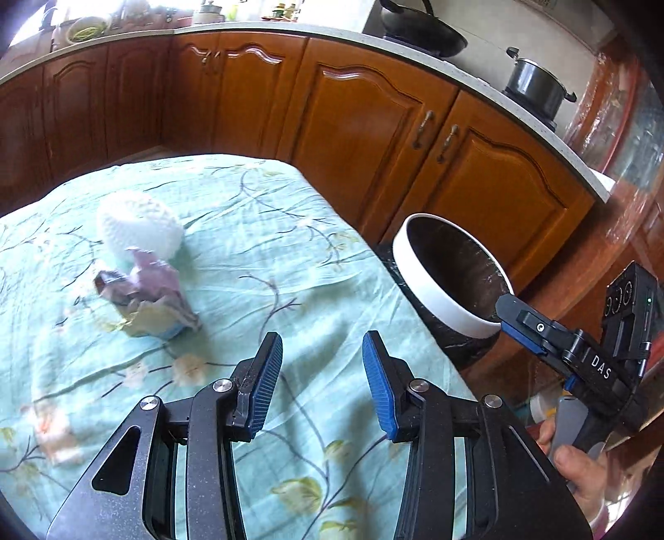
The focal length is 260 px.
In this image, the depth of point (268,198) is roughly 31.3 centimeters.
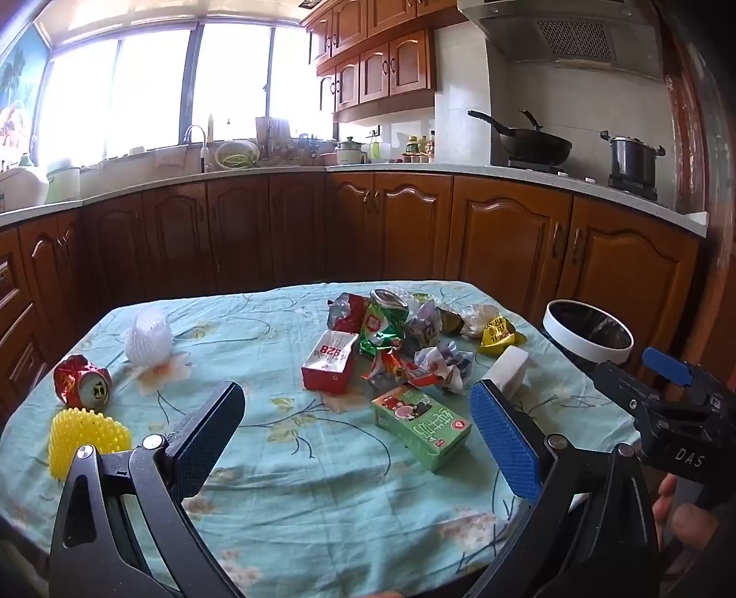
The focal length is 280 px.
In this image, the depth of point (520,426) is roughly 7.4 centimeters.
